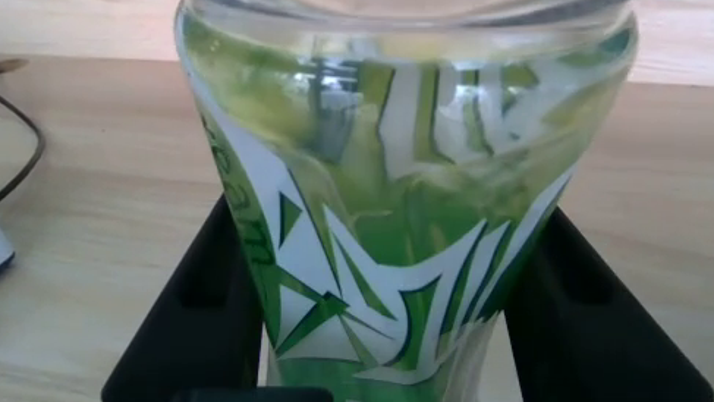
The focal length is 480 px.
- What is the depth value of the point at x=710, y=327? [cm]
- ~24.8 centimeters
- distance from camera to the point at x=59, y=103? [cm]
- ~47.6 centimeters
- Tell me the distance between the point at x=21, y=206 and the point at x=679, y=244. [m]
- ~0.440 meters
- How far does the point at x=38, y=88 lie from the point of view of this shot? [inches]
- ~20.1 inches
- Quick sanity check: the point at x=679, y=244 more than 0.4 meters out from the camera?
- No
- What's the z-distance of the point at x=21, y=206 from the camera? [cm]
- ~33.8 centimeters
